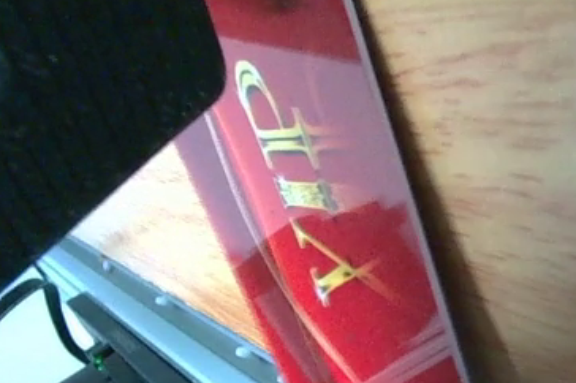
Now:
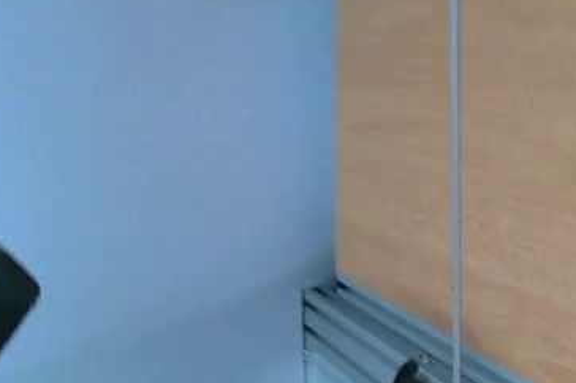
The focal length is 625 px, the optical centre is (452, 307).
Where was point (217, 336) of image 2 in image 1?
out of view
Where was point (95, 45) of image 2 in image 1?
out of view
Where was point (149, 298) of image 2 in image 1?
out of view
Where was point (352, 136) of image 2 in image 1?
out of view
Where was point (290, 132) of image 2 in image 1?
out of view
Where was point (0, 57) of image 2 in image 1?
out of view
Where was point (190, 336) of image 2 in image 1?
out of view
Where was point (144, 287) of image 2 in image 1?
out of view
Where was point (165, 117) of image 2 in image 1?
out of view
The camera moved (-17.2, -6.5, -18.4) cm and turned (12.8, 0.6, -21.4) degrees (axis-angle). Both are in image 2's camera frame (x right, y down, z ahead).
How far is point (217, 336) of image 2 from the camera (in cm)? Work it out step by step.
Match in image 1: out of view, so can't triangulate
Estimated depth ≈ 65.4 cm
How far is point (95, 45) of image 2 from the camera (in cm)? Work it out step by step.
Match in image 1: out of view, so can't triangulate
Estimated depth ≈ 51.5 cm
